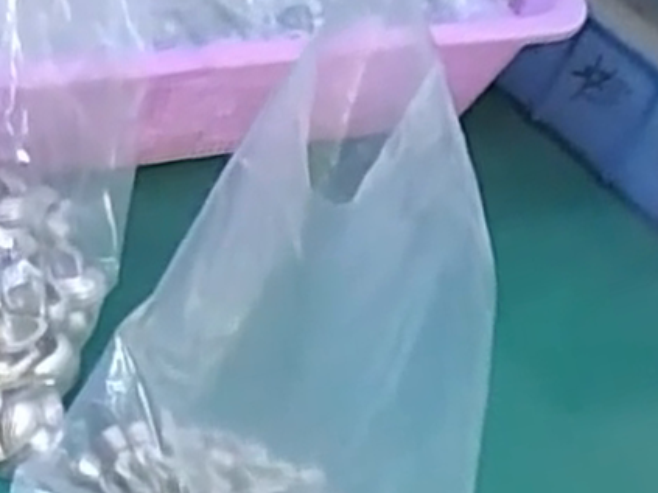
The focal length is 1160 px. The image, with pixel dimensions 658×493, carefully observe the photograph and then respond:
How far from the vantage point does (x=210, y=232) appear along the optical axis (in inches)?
13.43

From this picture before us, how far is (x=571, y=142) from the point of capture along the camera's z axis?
58.3 centimetres

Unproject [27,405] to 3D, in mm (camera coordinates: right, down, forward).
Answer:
(-97, 52, 367)

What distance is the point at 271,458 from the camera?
15.22 inches

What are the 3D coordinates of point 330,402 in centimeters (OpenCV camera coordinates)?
(-0.1, 4.7, 36.4)

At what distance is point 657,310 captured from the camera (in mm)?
529

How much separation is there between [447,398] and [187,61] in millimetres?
155

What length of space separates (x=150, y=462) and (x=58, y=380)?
4.0 centimetres

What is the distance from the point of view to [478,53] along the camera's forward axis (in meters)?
0.502

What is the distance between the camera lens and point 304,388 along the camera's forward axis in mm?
364

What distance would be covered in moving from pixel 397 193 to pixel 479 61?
212 mm

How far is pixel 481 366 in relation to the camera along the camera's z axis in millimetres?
347

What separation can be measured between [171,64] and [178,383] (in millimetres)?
120

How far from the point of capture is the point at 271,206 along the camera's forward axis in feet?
1.082

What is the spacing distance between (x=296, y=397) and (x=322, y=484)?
1.70 inches

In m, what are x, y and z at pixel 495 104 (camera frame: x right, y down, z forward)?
(0.079, -0.071, 0.599)

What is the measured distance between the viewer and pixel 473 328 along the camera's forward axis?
0.339 metres
